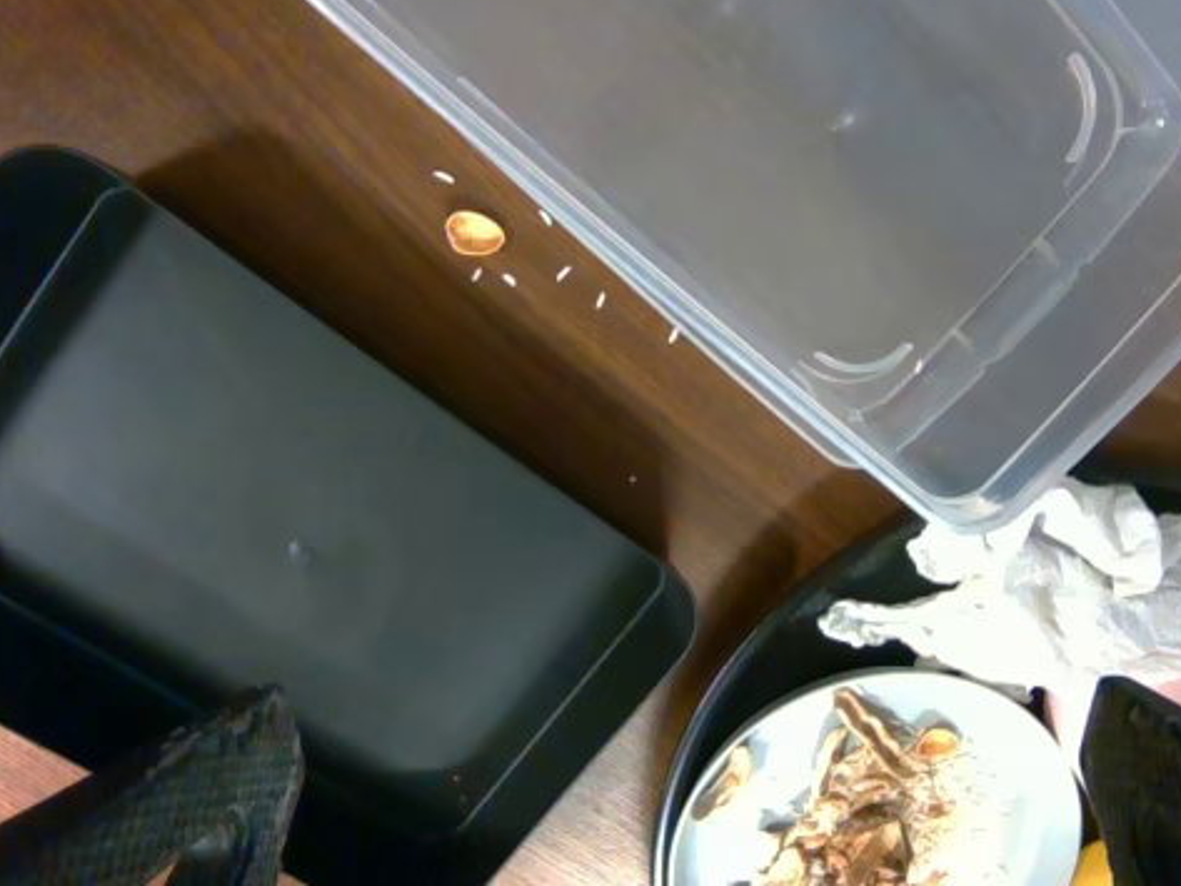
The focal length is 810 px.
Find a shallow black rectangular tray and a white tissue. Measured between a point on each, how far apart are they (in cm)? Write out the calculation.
Shallow black rectangular tray: at (138, 408), depth ≈ 29.9 cm
White tissue: at (1104, 590), depth ≈ 31.7 cm
Difference in the image plane ≈ 37.5 cm
Depth difference = 31.7 − 29.9 = 1.8 cm
Total distance = √(difference in the image plane² + depth difference²) = √(37.5² + 1.8²) = 37.5 cm
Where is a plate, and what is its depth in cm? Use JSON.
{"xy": [1022, 834], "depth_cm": 36.8}
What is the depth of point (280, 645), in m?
0.328
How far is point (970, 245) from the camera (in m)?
0.315
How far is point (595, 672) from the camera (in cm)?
34.3
